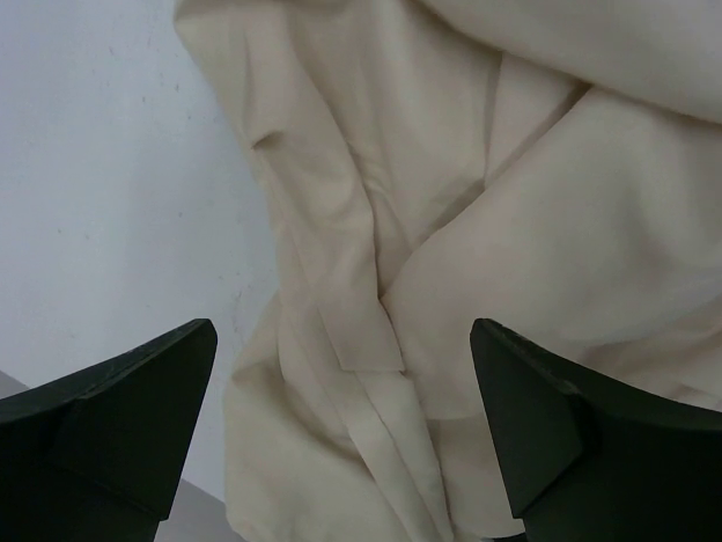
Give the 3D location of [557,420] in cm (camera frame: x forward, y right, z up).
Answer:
(8.7, 3.8, -2.9)

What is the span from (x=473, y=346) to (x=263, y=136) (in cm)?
12.9

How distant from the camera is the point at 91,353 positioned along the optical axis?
36.4 cm

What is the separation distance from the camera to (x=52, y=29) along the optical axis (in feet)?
0.81

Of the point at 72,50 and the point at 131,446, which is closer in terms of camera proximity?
the point at 131,446

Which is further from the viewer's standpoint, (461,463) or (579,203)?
(461,463)

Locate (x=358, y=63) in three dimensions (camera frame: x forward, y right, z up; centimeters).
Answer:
(20.7, -0.1, 9.5)

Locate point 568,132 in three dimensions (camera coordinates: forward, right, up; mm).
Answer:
(169, 78, 52)

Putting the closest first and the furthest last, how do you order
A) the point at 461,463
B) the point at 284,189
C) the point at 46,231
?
the point at 284,189
the point at 461,463
the point at 46,231

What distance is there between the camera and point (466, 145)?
191 mm

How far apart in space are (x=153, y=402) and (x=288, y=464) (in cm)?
19.8

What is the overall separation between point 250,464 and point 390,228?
7.37 inches

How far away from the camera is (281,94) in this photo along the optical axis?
7.82 inches

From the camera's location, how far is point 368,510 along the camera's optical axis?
10.71 inches

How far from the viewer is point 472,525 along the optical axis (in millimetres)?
287

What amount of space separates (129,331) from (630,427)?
0.35 meters

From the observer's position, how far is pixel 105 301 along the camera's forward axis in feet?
1.09

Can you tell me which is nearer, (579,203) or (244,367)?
(579,203)

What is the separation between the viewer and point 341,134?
222 millimetres

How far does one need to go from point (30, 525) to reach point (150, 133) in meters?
0.23

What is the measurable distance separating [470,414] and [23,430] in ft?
0.71

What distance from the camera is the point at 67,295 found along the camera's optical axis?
1.120ft

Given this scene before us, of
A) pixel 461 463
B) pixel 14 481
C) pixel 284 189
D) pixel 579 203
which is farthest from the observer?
pixel 461 463
